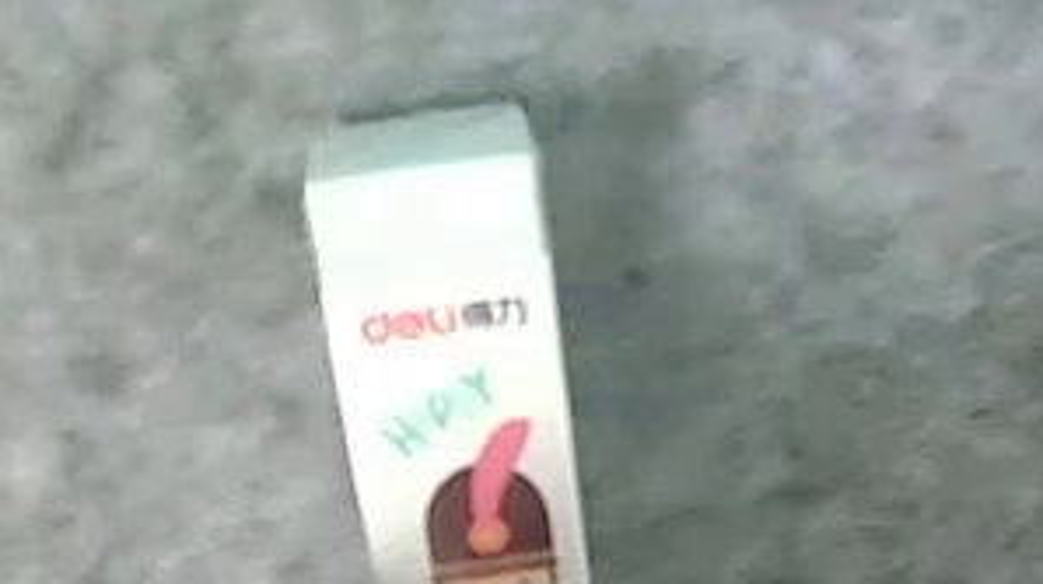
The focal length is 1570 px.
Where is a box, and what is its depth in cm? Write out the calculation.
Location: (435, 382)
Endpoints: (360, 510), (575, 477)
Apparent size = sqrt((575 - 360)^2 + (510 - 477)^2) = 218 px
Actual size ≈ 1.6 cm
Depth = focal length * actual size / apparent size = 1570 * 1.6 / 218 = 11.5 cm
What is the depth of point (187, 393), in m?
0.129
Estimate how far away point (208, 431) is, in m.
0.130
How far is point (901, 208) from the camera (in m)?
0.125
